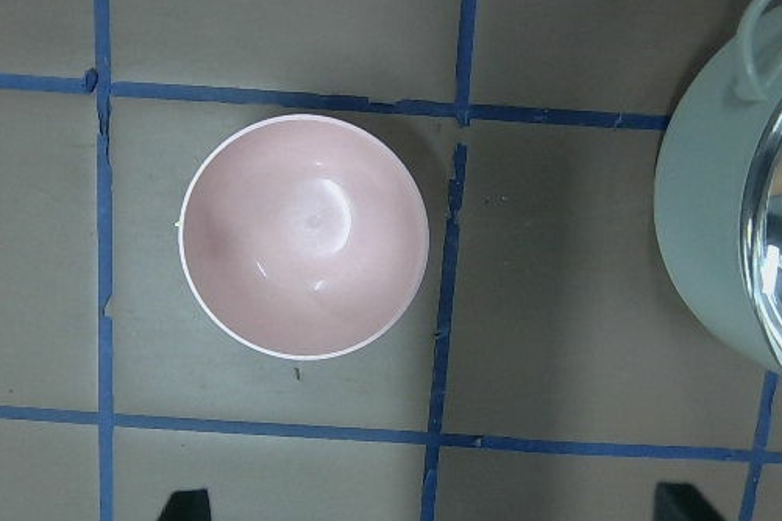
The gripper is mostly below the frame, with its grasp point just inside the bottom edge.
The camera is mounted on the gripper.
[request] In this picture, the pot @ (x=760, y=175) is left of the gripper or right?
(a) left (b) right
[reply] b
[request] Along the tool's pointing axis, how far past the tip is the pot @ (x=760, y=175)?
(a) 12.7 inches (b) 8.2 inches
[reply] b
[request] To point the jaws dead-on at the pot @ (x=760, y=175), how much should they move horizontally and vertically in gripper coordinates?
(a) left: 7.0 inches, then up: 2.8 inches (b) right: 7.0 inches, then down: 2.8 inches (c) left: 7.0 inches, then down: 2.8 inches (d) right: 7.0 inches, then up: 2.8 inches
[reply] d
